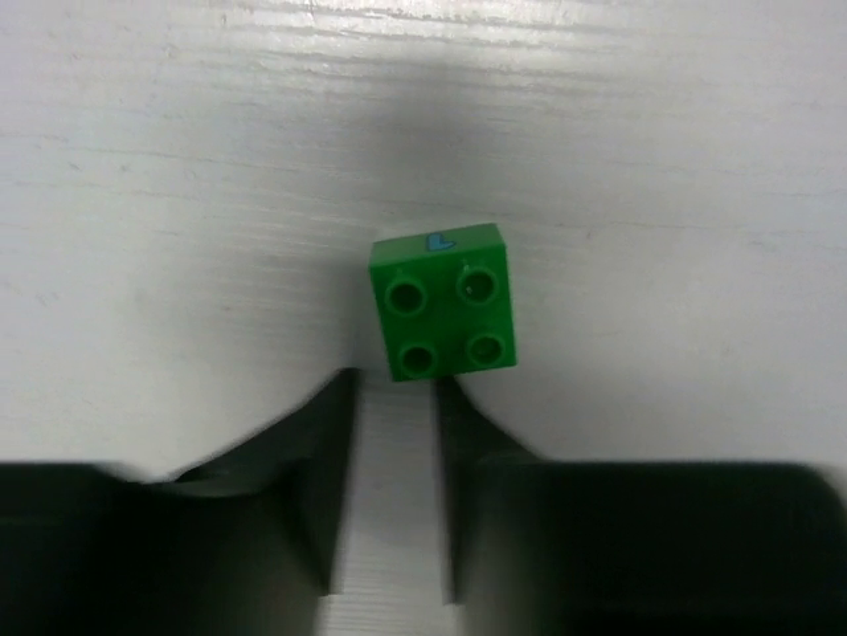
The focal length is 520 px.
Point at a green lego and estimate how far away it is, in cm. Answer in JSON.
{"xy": [440, 284], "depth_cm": 11.6}
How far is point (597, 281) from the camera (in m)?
0.136
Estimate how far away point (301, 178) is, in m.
0.126
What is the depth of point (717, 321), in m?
0.139
